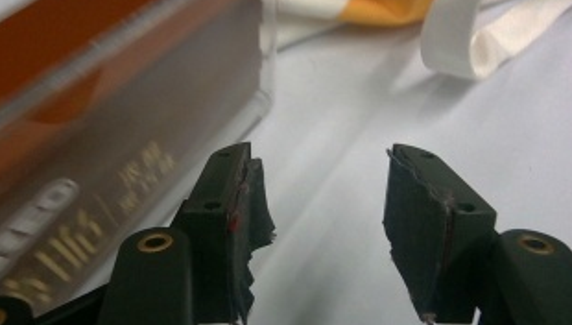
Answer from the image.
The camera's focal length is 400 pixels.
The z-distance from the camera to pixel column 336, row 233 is 14 cm.
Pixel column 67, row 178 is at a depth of 10 cm.
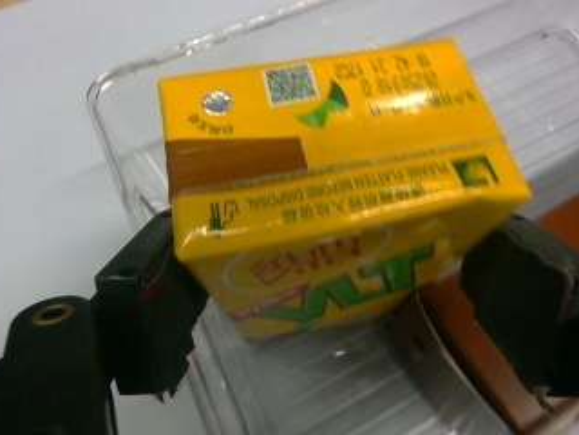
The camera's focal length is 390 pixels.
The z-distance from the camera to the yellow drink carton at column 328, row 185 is 7 cm.
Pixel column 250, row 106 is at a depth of 7 cm.
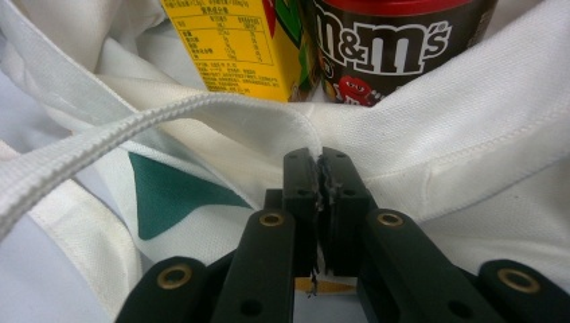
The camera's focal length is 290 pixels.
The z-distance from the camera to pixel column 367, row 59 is 10 cm.
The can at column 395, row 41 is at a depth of 9 cm.
